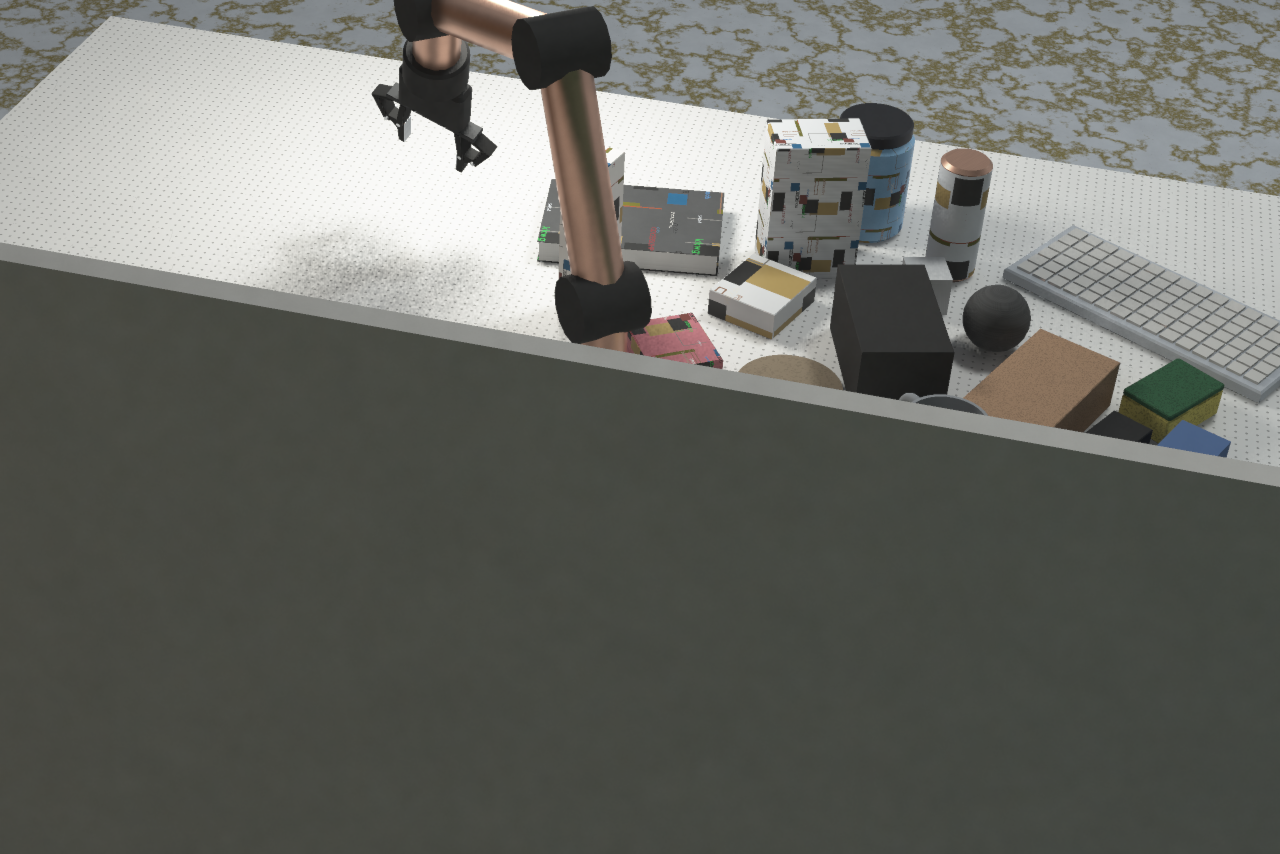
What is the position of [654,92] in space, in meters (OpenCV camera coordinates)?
(0.029, -0.671, 3.883)

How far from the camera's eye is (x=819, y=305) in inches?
77.93

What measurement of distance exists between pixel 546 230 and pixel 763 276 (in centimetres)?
23.7

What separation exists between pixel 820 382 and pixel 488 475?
62.1 centimetres

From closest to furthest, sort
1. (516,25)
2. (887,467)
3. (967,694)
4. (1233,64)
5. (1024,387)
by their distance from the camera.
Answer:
1. (887,467)
2. (967,694)
3. (516,25)
4. (1024,387)
5. (1233,64)

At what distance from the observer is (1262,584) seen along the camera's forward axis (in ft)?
3.99

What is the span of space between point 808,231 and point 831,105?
195.5 cm

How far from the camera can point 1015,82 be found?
398.9 centimetres

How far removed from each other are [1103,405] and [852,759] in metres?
0.59

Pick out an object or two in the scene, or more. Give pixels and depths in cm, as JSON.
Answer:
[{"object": "keyboard", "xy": [1155, 309], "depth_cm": 197.3}]

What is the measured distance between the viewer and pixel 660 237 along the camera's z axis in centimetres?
202.2

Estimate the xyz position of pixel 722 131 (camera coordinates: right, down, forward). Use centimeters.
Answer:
(9.6, -34.5, 226.0)

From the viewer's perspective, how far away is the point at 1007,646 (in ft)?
4.25

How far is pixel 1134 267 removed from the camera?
2033mm

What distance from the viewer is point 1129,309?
1.97 meters

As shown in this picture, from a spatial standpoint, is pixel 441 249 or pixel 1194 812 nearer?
pixel 1194 812

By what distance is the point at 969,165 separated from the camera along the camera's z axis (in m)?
1.95

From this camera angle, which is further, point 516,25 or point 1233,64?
point 1233,64
